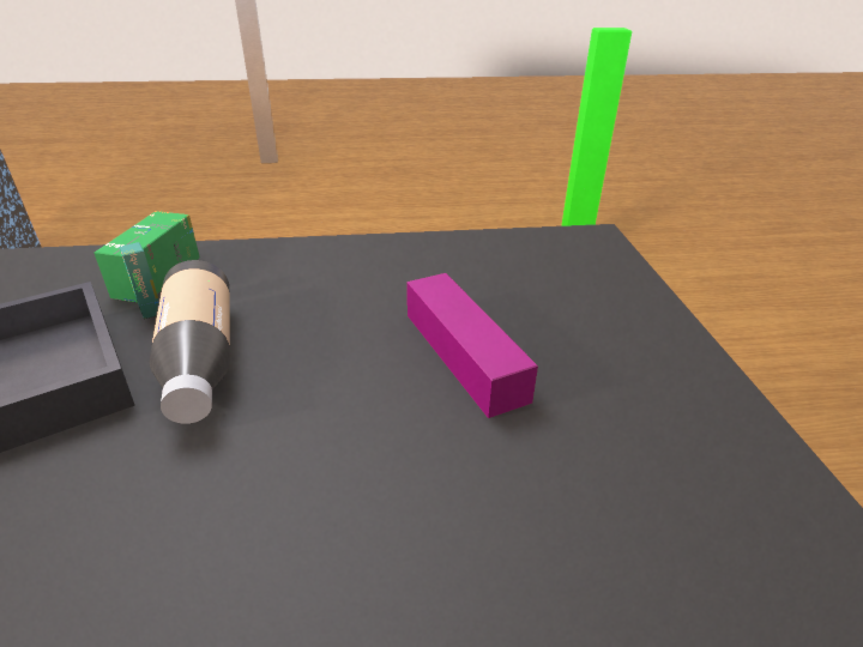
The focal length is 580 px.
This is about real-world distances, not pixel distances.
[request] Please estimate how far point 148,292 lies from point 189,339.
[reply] ~12.5 cm
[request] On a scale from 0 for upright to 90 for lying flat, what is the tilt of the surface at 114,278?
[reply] ~0 degrees
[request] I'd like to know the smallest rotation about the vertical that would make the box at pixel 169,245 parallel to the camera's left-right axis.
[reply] ~78 degrees
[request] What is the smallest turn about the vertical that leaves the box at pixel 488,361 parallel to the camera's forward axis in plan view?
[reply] ~26 degrees
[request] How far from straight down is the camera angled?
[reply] ~55 degrees
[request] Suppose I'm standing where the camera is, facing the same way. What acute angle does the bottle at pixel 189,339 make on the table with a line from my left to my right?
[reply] ~74 degrees
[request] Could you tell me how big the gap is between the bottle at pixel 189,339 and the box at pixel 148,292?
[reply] ~1.0 cm
